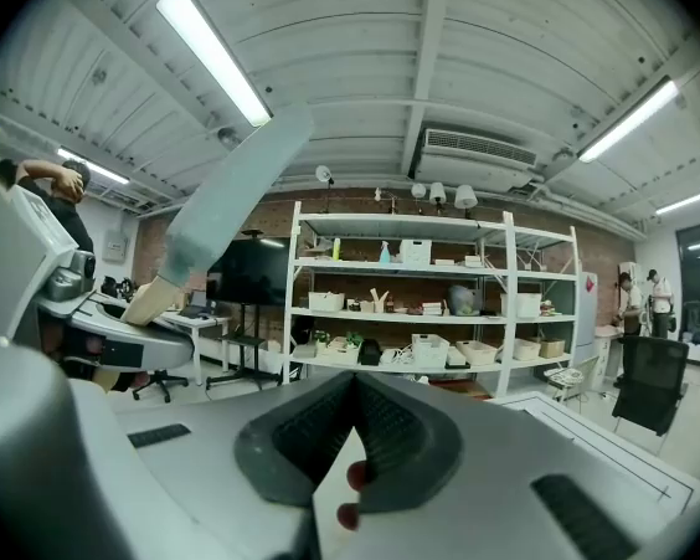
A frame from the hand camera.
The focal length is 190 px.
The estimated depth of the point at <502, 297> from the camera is 5 ft.
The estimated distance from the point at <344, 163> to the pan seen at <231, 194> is 9 ft.
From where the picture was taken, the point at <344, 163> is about 8 ft away.
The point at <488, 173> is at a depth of 5 ft.
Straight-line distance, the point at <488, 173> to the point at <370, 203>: 5 ft.
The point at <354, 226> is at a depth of 6 ft.
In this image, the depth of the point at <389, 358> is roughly 5 ft.
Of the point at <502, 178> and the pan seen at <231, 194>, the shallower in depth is the pan seen at <231, 194>.
